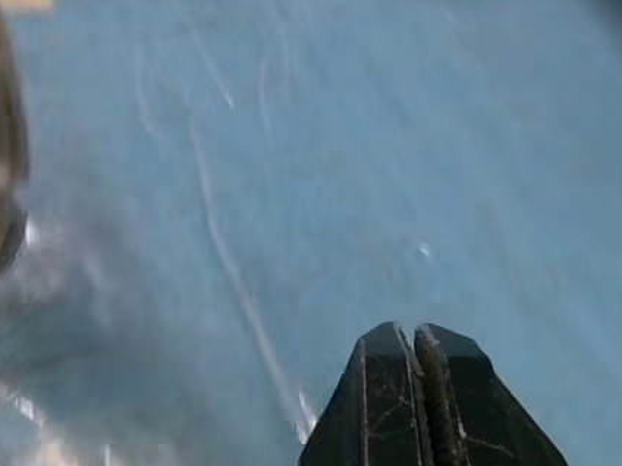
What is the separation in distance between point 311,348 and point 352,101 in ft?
0.35

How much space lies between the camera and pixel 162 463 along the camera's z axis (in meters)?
0.15

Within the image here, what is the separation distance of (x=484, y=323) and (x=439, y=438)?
132mm

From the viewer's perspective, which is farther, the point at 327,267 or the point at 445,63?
the point at 445,63

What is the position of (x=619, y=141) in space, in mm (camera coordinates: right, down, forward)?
(138, -41, 256)

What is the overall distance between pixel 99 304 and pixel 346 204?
0.290 feet

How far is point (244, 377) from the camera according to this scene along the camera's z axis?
6.54 inches

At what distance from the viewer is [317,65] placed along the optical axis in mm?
242

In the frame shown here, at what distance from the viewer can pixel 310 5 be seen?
26.2 cm

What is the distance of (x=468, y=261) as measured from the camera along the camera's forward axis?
0.20 metres

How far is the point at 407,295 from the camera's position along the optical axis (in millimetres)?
192

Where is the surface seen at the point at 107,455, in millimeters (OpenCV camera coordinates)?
(-53, 58, 149)

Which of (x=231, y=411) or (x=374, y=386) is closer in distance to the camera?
(x=374, y=386)

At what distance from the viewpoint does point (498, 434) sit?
0.07 m

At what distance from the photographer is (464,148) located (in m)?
0.23

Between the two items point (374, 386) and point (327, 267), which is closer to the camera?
point (374, 386)

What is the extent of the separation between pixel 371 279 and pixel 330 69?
96mm

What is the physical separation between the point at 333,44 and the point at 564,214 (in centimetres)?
11.8

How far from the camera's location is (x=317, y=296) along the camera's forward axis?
0.610 ft

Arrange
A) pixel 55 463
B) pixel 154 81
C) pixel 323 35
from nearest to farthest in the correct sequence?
1. pixel 55 463
2. pixel 154 81
3. pixel 323 35

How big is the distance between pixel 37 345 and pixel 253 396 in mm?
61

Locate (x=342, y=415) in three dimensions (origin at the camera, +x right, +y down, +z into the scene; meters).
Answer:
(0.004, 0.023, 0.072)

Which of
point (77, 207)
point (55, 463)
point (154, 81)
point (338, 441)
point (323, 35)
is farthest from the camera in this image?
point (323, 35)
